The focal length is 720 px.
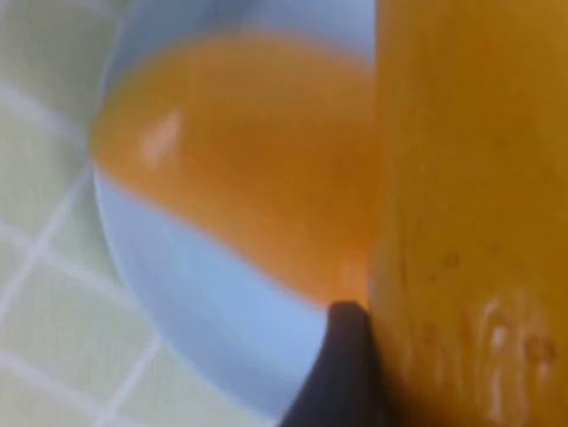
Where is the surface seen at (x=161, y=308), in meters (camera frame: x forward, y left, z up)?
(0.231, 0.039, -0.030)

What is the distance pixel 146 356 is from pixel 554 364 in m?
0.18

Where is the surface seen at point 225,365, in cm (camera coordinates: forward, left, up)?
(23.6, 1.9, -4.9)

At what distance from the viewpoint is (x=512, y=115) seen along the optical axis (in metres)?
0.08

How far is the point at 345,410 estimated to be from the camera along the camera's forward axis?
0.268ft

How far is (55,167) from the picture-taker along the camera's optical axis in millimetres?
231

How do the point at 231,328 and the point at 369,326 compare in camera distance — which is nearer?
the point at 369,326

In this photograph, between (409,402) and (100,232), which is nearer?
(409,402)

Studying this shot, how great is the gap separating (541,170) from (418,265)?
0.02 metres

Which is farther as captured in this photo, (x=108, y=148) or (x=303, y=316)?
(x=303, y=316)

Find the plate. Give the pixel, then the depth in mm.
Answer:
(195,307), 234 mm

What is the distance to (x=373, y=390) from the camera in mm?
87

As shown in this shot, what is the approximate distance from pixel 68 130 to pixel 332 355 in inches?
6.25

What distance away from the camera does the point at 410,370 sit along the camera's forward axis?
8.8 centimetres

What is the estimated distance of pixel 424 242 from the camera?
0.289ft

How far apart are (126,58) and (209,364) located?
9.9cm

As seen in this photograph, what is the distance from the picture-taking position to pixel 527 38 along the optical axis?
0.09 meters

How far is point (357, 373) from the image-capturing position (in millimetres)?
90
